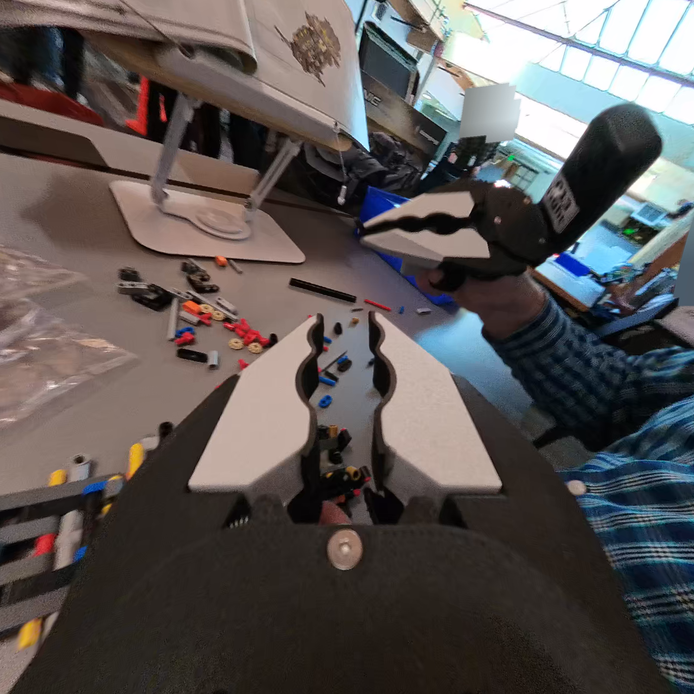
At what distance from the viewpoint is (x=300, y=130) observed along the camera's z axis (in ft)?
1.157

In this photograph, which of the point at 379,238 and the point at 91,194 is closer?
the point at 379,238

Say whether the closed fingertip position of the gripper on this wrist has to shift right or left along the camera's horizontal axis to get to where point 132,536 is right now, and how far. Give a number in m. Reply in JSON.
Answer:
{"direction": "left", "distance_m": 0.040}

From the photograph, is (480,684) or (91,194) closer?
(480,684)

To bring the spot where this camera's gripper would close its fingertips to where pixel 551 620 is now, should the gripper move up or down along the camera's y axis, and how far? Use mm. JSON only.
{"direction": "down", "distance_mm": 55}

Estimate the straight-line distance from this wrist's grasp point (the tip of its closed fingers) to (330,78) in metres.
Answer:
0.409

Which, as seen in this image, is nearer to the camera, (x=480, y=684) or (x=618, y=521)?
(x=480, y=684)

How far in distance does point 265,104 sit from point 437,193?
0.691 ft

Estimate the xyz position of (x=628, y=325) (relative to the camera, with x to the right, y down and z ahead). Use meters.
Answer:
(1.625, -0.124, 1.684)

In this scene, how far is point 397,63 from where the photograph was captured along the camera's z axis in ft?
2.688

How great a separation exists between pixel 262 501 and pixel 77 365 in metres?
0.213

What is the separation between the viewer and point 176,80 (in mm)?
247

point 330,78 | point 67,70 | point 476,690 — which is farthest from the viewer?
point 67,70

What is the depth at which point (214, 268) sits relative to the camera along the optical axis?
34.8 centimetres

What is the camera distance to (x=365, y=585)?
4.5 centimetres

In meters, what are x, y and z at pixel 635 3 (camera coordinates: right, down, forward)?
(3.898, -4.651, 3.938)

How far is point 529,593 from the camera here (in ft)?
0.145

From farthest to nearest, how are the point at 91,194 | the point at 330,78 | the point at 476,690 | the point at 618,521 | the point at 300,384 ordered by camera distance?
the point at 330,78 > the point at 91,194 > the point at 618,521 > the point at 300,384 > the point at 476,690

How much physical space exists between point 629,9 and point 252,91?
6991 mm

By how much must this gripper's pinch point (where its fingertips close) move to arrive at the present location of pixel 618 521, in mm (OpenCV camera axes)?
(172, 126, 33)

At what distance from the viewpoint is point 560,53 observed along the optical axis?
4696mm

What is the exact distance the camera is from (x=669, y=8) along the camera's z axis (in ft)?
12.399

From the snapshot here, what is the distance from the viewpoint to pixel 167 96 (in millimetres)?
1639

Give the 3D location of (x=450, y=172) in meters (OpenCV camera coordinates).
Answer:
(0.829, -1.397, 2.338)

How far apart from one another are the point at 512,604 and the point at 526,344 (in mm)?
344

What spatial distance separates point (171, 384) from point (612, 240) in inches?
271.78

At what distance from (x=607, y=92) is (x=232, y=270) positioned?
23.482 feet
